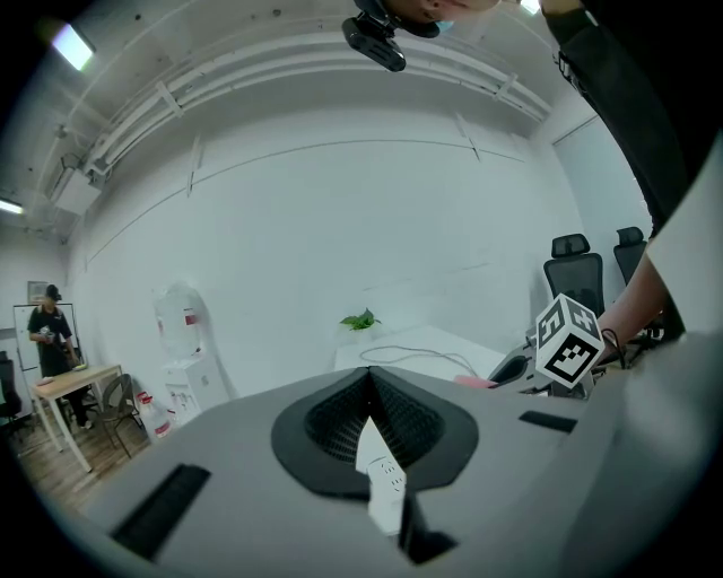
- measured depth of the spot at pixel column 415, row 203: 110 cm
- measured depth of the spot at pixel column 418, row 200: 110 cm
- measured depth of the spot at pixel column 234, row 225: 96 cm
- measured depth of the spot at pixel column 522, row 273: 121 cm
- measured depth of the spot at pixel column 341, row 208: 104 cm
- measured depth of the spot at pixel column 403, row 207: 109 cm
